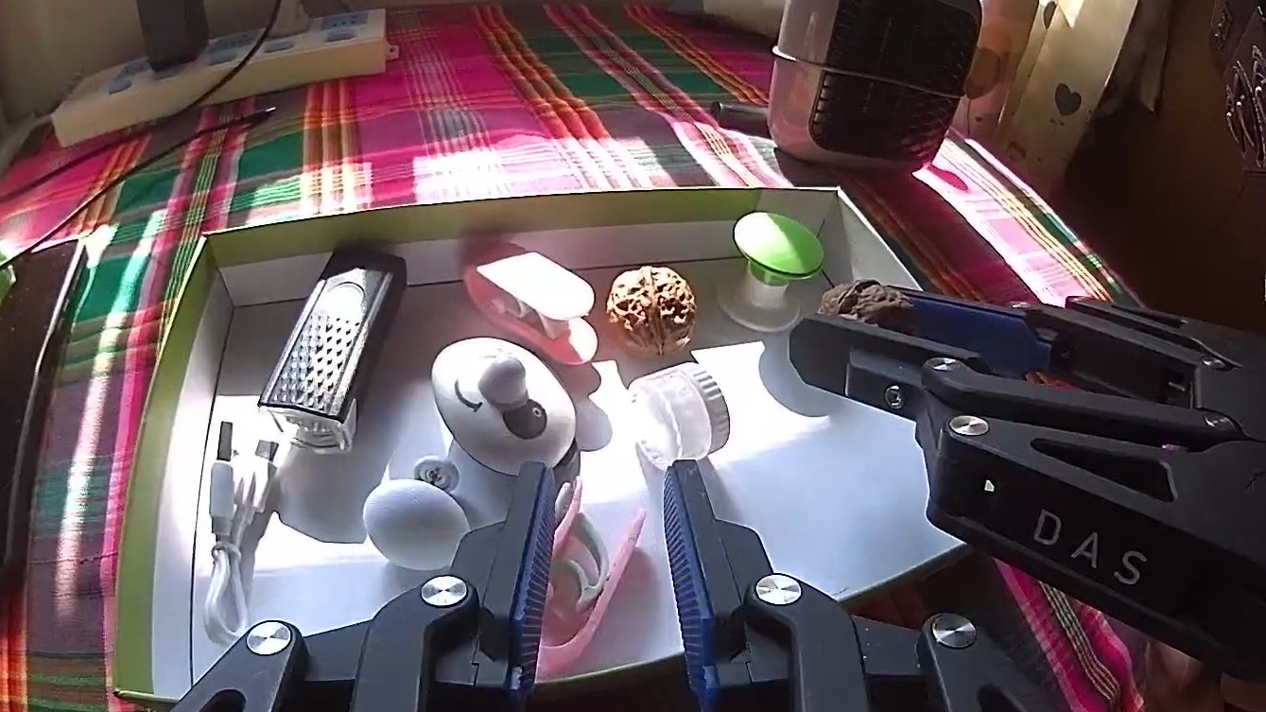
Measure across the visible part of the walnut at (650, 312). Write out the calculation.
True span ≈ 2.9 cm
Opposite edges: (648, 354), (653, 266)
Apparent span = √((653 - 648)² + (354 - 266)²) = 88 px
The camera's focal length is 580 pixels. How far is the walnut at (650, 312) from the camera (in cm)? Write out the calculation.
Depth = focal length × true span / apparent span = 580 × 2.9 / 88 = 19.1 cm
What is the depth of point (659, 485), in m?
0.162
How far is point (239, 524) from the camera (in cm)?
12.5
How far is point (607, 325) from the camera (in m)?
0.201
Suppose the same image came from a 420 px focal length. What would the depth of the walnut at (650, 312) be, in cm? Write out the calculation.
Depth = focal length × true span / apparent span = 420 × 2.9 / 88 = 13.8 cm
